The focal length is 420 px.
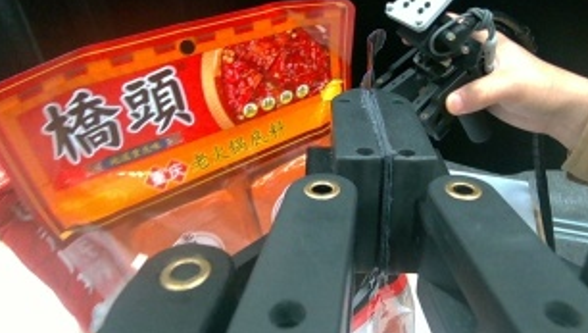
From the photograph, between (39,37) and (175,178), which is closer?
(175,178)

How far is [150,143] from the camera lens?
0.225 meters

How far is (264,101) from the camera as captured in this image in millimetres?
243

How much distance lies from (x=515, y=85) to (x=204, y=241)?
25.6 cm

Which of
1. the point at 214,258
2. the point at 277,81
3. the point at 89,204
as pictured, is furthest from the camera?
the point at 277,81

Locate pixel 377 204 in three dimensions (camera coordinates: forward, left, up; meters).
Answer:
(0.090, -0.018, -0.008)

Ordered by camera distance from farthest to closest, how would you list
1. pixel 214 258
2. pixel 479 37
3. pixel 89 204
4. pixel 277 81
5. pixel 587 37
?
pixel 587 37, pixel 479 37, pixel 277 81, pixel 89 204, pixel 214 258

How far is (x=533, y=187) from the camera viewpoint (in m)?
0.446

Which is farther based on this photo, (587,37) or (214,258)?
(587,37)

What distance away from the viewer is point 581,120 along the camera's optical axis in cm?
31.8

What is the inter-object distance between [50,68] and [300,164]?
13.8 cm

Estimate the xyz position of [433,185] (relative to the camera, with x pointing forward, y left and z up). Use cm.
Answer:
(7.9, -2.7, -0.4)

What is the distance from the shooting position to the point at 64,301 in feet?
0.888

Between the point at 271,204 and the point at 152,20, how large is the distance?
116.3 cm

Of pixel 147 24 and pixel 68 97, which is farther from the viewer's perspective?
pixel 147 24

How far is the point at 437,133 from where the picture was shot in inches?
13.41

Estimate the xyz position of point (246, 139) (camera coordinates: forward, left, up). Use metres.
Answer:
(0.247, 0.027, 0.016)

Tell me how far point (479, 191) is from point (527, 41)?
32.6 centimetres

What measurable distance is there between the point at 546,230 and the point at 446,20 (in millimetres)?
245

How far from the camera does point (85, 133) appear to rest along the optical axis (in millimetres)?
210

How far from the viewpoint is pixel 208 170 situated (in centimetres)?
24.2

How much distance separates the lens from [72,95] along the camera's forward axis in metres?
0.199

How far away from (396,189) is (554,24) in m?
0.810
